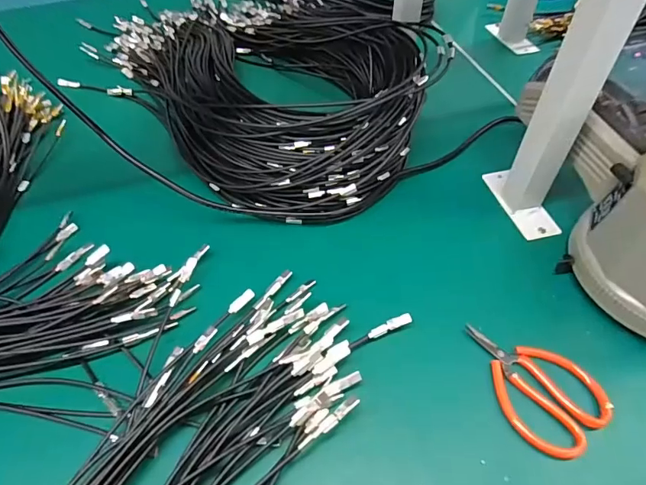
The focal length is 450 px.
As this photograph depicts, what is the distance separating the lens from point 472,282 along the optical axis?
1.394 feet

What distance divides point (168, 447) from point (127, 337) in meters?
0.102

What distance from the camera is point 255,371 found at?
37.4 centimetres

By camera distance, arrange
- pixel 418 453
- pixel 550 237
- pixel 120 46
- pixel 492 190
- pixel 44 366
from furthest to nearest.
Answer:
1. pixel 120 46
2. pixel 492 190
3. pixel 550 237
4. pixel 44 366
5. pixel 418 453

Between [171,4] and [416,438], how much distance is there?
0.865 meters

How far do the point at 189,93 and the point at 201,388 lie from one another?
0.326 m

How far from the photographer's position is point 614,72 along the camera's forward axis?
1.565 feet

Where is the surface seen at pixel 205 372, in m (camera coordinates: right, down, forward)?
(-0.095, 0.104, 0.362)

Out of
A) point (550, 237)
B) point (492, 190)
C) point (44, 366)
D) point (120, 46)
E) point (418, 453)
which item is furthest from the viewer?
point (120, 46)

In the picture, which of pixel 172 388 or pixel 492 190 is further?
pixel 492 190

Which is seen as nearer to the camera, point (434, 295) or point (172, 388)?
point (172, 388)

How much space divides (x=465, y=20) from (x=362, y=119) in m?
0.466

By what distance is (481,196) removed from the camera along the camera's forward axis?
500 mm

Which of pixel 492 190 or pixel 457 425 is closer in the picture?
pixel 457 425

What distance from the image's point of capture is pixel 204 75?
523 millimetres

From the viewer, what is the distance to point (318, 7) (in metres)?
0.700

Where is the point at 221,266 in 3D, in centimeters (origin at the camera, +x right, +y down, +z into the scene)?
(-10.0, 2.3, 44.0)

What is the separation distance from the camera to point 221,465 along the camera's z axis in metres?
0.324

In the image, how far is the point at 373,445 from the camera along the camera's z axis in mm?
342

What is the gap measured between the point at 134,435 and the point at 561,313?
36.1 cm

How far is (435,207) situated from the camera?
475 mm

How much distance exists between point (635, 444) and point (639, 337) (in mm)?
93

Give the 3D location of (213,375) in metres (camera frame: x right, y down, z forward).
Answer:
(-0.088, 0.107, 0.364)
